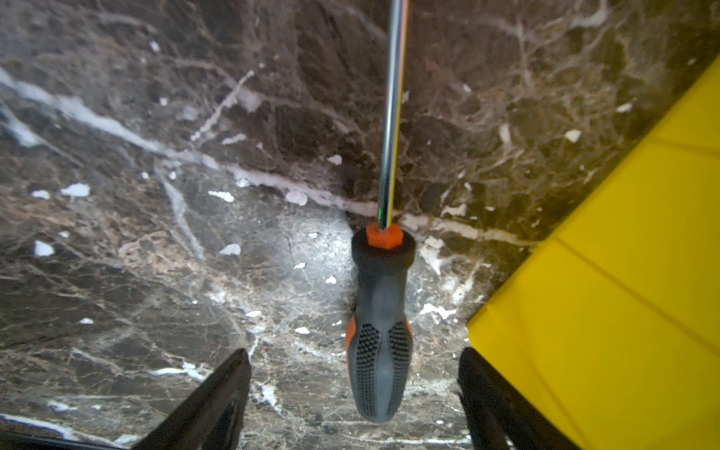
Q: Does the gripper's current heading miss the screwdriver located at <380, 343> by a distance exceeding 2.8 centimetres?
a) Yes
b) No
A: b) No
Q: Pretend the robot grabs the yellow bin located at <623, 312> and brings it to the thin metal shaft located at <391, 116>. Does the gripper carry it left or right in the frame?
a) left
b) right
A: a) left
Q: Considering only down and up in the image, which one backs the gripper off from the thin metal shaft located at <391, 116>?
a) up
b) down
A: b) down
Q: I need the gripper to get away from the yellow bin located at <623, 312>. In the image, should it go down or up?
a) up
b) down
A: b) down
